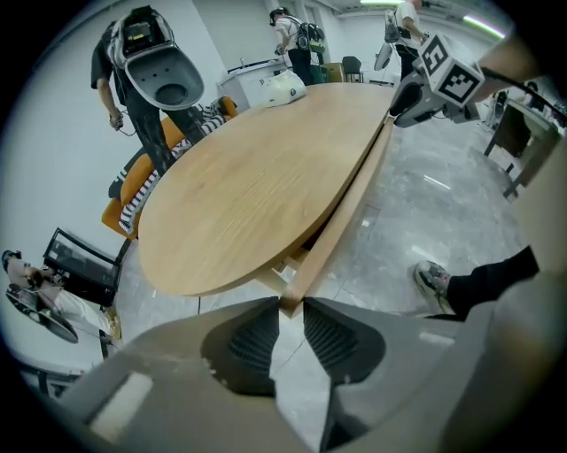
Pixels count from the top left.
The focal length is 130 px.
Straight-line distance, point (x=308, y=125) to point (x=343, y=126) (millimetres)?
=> Approximately 57 millimetres.
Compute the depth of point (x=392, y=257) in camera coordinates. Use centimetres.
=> Approximately 44.9 centimetres.
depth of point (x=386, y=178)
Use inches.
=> Approximately 25.0 inches.
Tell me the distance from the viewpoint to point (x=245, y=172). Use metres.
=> Approximately 0.152 metres.
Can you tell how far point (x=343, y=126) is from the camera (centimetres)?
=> Approximately 15.9 centimetres.
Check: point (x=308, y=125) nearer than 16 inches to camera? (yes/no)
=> Yes.
